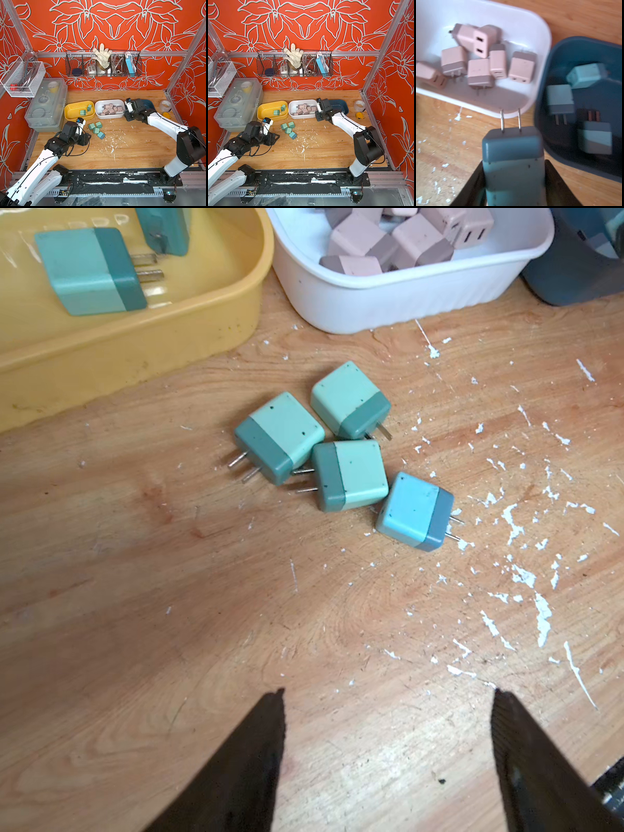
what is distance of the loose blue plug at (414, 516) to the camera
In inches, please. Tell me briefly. Approximately 9.1in.
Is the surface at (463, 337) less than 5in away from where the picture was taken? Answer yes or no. no
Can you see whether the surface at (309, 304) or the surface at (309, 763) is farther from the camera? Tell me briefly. Probably the surface at (309, 304).
